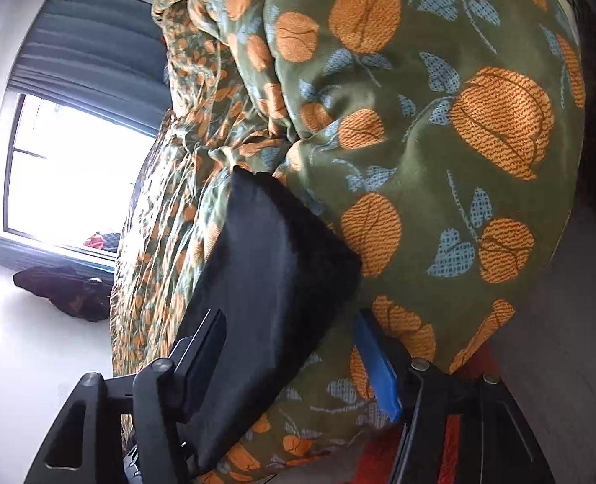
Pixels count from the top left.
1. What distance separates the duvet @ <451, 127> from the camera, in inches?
4 inches.
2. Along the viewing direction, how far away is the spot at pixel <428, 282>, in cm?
The camera is 9 centimeters from the spot at pixel <428, 282>.
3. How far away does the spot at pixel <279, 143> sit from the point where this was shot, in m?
The spot at pixel <279, 143> sits about 0.23 meters away.
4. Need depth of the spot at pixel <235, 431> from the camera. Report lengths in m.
Somewhere near 0.17 meters.
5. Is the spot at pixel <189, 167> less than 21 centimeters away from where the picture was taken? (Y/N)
N.
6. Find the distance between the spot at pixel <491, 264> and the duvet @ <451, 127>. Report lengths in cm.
6 centimeters or so.
